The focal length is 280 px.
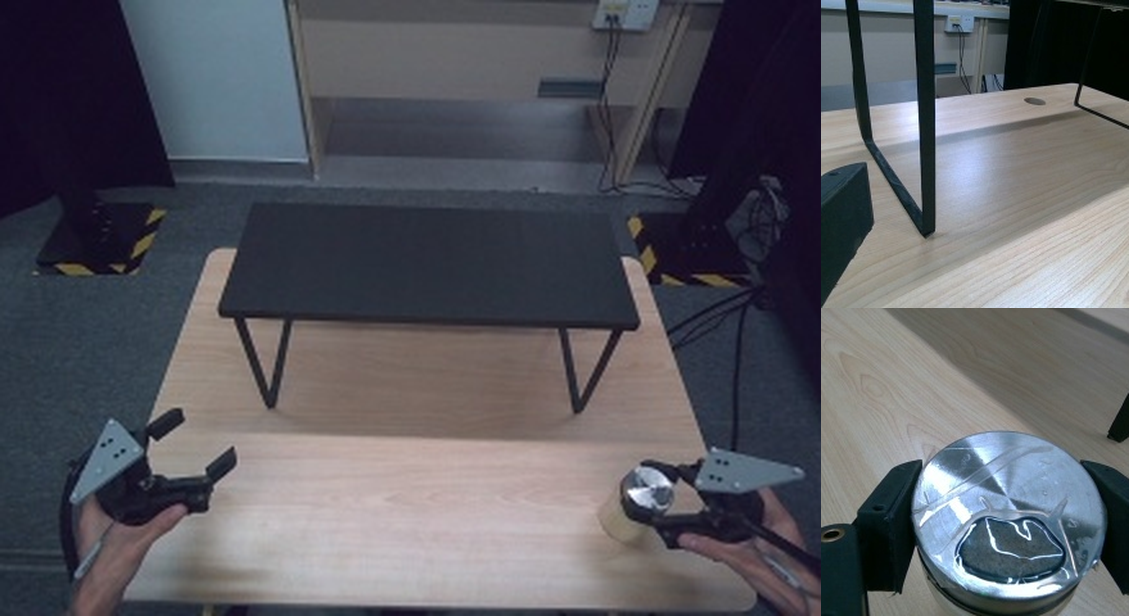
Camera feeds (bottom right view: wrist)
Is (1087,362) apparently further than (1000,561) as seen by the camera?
Yes

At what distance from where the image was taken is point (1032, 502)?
79 millimetres

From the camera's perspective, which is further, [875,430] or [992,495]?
[875,430]

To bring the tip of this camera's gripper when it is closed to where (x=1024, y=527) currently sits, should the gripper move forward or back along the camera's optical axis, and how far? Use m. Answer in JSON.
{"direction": "back", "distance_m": 0.038}

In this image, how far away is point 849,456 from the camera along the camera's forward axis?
0.266 m

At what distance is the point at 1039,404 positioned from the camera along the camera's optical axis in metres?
0.313

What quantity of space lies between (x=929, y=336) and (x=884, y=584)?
0.393 meters

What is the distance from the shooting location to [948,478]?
8.5 cm

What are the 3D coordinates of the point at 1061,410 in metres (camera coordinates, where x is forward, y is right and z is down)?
(0.308, 0.096, -0.057)

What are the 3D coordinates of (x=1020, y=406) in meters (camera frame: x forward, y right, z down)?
(0.310, 0.051, -0.062)

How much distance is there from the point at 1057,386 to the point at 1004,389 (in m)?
0.065

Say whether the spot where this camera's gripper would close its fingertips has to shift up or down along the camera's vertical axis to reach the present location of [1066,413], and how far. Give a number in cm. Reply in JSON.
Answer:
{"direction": "up", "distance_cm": 5.9}

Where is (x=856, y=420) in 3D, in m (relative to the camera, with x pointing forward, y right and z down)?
(0.294, -0.125, -0.044)

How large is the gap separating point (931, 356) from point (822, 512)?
0.241 m

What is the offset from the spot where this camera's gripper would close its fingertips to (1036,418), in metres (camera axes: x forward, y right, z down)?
(0.186, 0.056, -0.052)

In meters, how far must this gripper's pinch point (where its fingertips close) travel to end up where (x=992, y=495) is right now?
0.032

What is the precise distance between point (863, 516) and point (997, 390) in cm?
28.0

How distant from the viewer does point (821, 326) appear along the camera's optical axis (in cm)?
41.7

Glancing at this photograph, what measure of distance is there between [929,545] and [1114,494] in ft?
0.177

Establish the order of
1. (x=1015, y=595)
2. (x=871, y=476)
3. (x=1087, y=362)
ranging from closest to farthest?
(x=1015, y=595), (x=871, y=476), (x=1087, y=362)

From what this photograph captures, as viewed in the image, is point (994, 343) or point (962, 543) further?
point (994, 343)

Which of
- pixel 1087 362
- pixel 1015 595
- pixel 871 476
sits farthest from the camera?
pixel 1087 362

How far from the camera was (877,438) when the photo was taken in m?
0.280

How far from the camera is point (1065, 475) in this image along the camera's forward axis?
85mm

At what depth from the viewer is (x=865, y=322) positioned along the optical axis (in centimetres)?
42.6

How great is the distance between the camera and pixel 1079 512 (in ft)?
0.254
